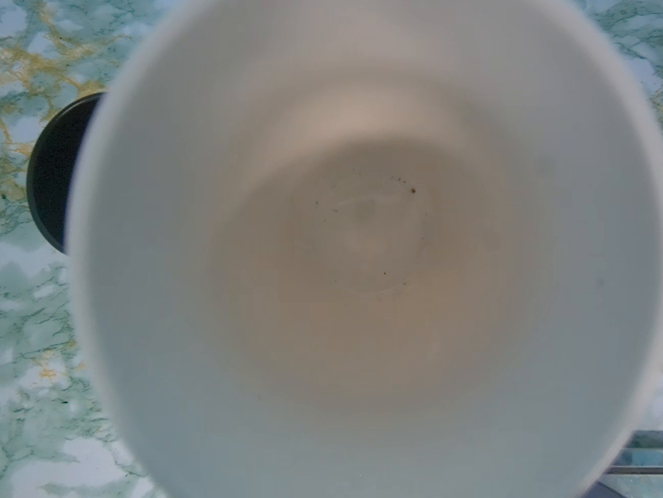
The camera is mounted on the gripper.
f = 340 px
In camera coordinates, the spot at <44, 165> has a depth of 190 mm.
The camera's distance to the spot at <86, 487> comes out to 277 mm.
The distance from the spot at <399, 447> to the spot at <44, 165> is 216 mm.
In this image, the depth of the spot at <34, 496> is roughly 282 mm.
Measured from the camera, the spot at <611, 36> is 257 mm away.
